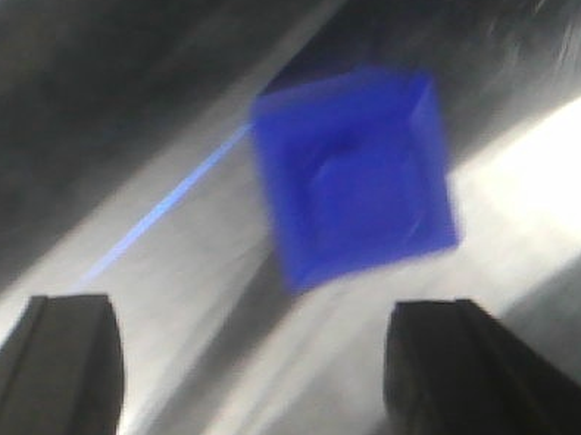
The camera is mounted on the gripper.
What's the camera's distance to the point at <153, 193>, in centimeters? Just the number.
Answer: 24.1
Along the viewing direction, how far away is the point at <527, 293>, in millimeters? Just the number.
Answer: 267
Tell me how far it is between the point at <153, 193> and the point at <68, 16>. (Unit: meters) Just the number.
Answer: 0.064
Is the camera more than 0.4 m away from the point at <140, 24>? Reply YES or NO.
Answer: NO
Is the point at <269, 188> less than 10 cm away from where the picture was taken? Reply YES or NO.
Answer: NO
